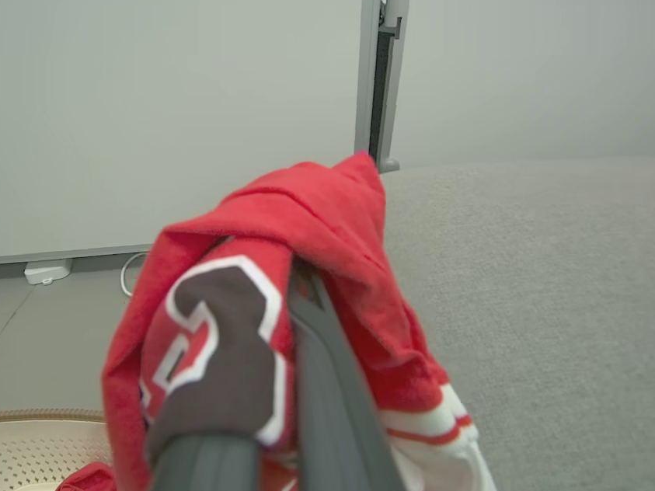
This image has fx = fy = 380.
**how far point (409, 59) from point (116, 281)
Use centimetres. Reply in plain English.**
I get 76.2 cm.

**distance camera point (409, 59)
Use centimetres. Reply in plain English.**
Somewhere near 67.0 cm.

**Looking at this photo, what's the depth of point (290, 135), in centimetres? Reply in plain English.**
Somewhere near 71.7 cm.

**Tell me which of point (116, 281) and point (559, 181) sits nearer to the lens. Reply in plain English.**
Point (559, 181).

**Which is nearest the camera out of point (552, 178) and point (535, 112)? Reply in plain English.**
The closer one is point (552, 178).

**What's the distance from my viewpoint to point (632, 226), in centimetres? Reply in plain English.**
About 36.8 cm from the camera.

